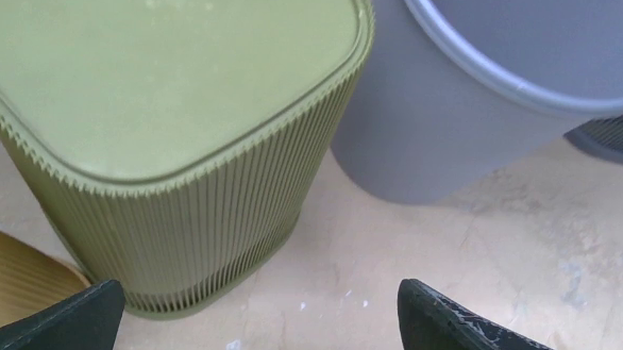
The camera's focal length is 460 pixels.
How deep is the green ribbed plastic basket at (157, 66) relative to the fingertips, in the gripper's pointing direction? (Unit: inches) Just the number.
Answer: 4.5
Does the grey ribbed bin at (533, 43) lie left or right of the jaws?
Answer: right
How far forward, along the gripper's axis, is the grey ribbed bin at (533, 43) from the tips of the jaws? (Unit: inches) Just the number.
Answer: 13.7
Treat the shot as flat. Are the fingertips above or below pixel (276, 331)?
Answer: above
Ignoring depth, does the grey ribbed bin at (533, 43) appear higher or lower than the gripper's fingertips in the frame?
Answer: higher
